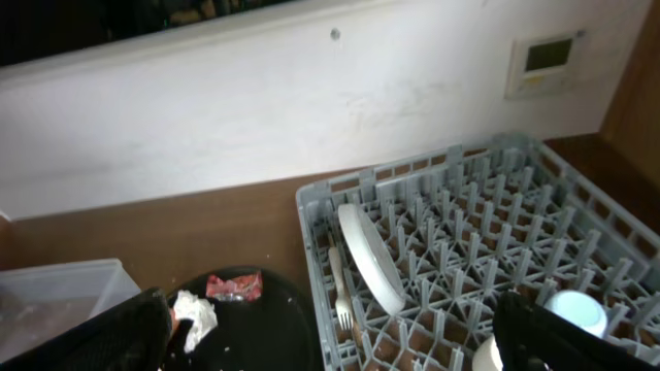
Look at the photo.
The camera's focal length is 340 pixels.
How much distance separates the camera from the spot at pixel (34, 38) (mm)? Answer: Its depth is about 681 mm.
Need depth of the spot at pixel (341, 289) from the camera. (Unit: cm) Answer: 57.3 cm from the camera.
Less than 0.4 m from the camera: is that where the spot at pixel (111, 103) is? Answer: Nope
